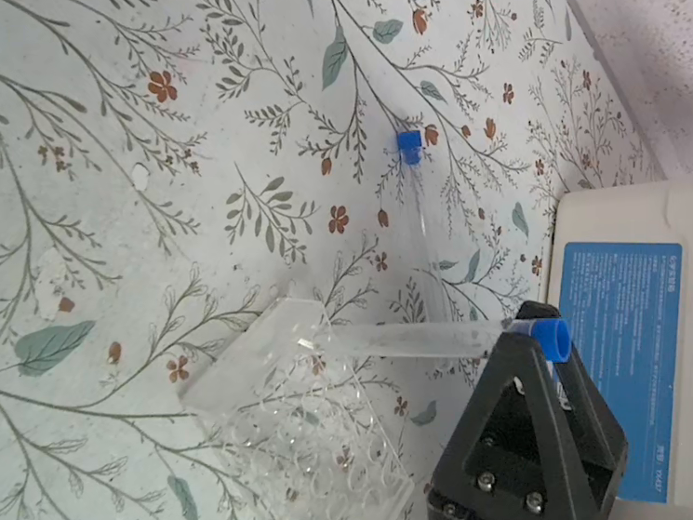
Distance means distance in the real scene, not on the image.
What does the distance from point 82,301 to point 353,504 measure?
20.7 centimetres

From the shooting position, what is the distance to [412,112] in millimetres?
423

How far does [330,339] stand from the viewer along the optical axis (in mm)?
377

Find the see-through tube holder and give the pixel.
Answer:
[311, 456]

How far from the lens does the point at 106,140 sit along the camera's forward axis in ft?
0.936

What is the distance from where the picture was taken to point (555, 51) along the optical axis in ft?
1.814

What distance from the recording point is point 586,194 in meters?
0.534

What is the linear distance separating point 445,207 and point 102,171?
0.799ft

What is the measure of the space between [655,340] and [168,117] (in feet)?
1.240

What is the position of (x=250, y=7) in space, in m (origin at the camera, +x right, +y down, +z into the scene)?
(-0.051, -0.128, 0.331)

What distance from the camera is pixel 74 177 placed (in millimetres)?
277

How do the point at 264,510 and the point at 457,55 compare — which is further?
the point at 457,55

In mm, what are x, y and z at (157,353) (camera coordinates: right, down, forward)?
(-89, 40, 308)

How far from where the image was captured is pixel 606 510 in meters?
0.273

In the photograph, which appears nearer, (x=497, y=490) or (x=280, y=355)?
(x=497, y=490)

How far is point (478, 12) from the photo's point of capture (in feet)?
1.543

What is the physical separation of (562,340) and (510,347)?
0.089 feet

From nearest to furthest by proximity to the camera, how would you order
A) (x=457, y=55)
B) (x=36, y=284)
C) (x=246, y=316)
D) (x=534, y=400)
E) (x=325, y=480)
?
(x=534, y=400), (x=36, y=284), (x=246, y=316), (x=325, y=480), (x=457, y=55)
